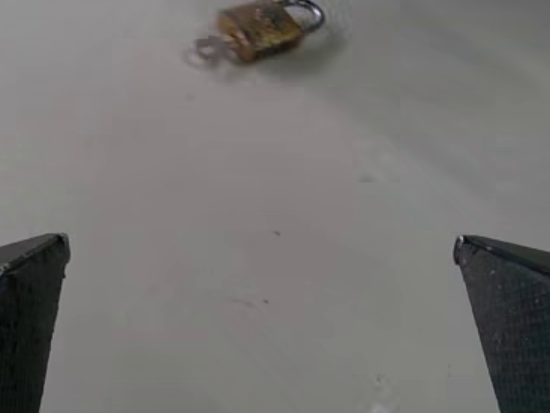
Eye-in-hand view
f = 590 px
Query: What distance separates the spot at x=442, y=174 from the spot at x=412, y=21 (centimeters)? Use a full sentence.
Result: The 3D distance between the spot at x=442, y=174 and the spot at x=412, y=21 comes to 7.6 centimetres.
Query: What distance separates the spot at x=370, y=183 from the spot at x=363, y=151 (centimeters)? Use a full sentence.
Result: The 3D distance between the spot at x=370, y=183 and the spot at x=363, y=151 comes to 1.3 centimetres.
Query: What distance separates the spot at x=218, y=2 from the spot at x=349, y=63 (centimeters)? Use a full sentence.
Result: The 3D distance between the spot at x=218, y=2 and the spot at x=349, y=63 comes to 5.5 centimetres.
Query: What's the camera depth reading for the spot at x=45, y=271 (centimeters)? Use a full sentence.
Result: The spot at x=45, y=271 has a depth from the camera of 8.6 centimetres.
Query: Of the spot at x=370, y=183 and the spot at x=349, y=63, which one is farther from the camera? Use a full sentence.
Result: Comparing the spot at x=349, y=63 with the spot at x=370, y=183, the object at greater depth is the spot at x=349, y=63.
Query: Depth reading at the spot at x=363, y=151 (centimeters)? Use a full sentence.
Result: Along the camera's viewing axis, the spot at x=363, y=151 is 20.0 centimetres out.
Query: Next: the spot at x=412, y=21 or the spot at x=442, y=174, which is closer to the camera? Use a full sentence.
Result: Of the spot at x=412, y=21 and the spot at x=442, y=174, the one in front from the camera's view is the spot at x=442, y=174.
